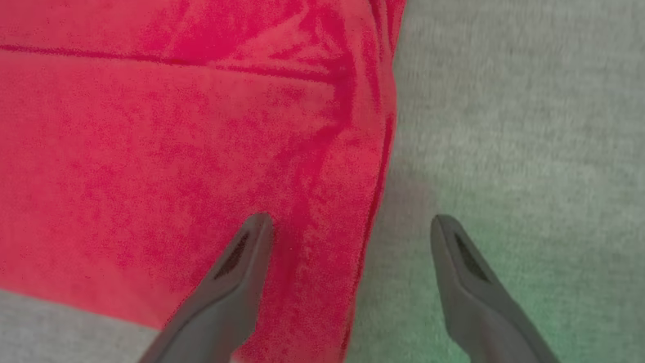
depth from camera for pixel <593, 97>
Answer in meters. Answer: Around 0.115m
Which object, pixel <171, 338> or pixel <238, 67>, has more distance to the camera? Answer: Pixel <238, 67>
Distance from pixel <492, 281> to pixel <360, 275>? Answer in meters. Answer: Around 0.043m
Camera distance of pixel <539, 82>? Answer in meters. Answer: Around 0.117m
Which is farther out, pixel <430, 127> or pixel <492, 281>? Answer: Pixel <430, 127>
what depth is pixel <360, 275> at
Answer in meters. Answer: Around 0.117m
If you stretched a string from pixel <171, 338> straight to pixel <238, 67>, how long would it be? Answer in meters. Answer: Around 0.077m
